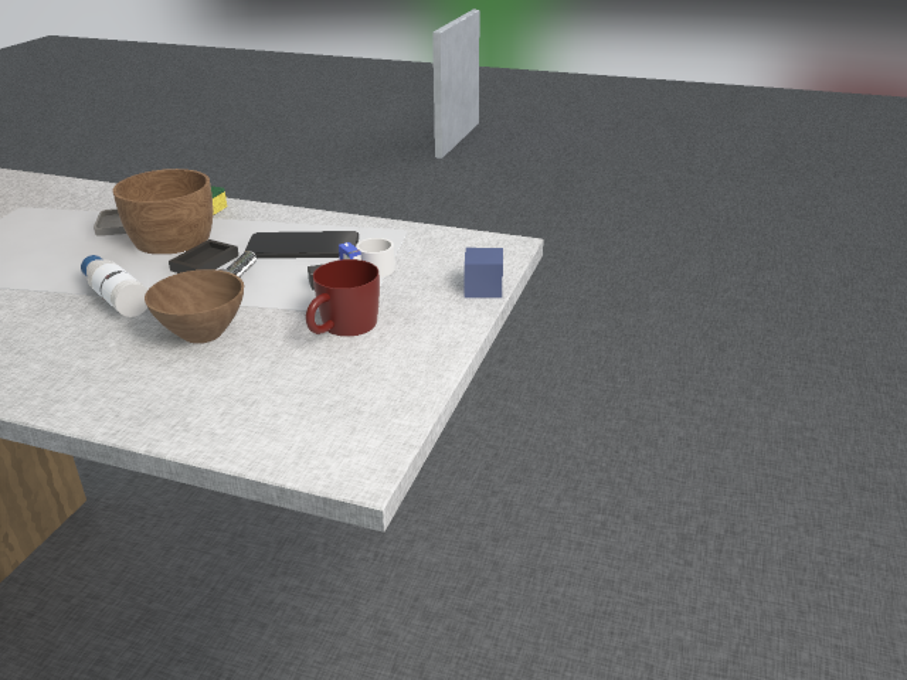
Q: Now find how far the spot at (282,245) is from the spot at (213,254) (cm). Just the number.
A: 9.4
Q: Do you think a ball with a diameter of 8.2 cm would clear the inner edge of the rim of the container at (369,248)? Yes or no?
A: No
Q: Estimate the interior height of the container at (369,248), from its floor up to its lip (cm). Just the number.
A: 3.1
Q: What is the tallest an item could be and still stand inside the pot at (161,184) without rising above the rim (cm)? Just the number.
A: 7.4
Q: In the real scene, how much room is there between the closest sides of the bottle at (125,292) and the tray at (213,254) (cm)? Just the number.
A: 6.3
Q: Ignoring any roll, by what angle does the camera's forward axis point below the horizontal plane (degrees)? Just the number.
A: 31
